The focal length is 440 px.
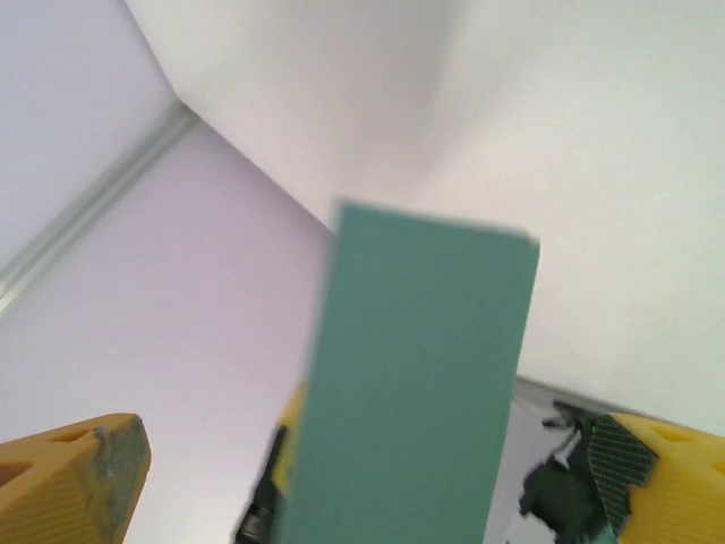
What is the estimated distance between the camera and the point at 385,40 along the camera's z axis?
9.34 inches

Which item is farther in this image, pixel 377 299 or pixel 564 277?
pixel 564 277

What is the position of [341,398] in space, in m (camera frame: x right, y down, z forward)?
(-0.005, 0.025, 0.088)

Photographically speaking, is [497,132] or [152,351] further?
[152,351]

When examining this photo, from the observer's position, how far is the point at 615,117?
6.90 inches

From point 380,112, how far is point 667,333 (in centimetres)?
23.7

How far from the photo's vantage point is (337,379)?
88 millimetres

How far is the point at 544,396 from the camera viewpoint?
0.643 metres

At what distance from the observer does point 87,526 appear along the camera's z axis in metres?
0.077

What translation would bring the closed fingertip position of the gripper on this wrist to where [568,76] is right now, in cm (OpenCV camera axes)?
(8.0, -11.4, 8.2)

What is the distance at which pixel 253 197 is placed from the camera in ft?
2.522

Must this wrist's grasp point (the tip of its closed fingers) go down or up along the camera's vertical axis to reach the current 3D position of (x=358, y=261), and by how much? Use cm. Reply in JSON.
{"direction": "up", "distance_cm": 3.8}

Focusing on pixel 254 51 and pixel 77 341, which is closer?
pixel 254 51

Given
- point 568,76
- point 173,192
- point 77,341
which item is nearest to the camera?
point 568,76

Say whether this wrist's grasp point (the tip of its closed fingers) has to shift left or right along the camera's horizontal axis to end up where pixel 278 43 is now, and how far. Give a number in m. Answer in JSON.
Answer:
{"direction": "left", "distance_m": 0.065}

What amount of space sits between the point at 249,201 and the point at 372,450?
0.725 m

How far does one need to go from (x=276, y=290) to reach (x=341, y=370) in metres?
0.681

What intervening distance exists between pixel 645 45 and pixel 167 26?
1.584ft

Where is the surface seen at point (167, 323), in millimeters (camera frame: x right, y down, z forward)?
(-312, 82, 695)

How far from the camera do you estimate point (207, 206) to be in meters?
0.744

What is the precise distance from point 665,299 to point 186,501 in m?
0.693

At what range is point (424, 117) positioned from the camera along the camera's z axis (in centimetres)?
27.2

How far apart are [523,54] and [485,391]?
154 mm

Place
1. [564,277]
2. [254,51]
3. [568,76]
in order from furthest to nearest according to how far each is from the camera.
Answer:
1. [254,51]
2. [564,277]
3. [568,76]

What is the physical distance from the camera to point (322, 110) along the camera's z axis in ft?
1.218

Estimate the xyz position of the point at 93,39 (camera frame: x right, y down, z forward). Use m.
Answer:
(-0.313, -0.268, 0.505)

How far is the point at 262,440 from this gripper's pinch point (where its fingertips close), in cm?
68.5
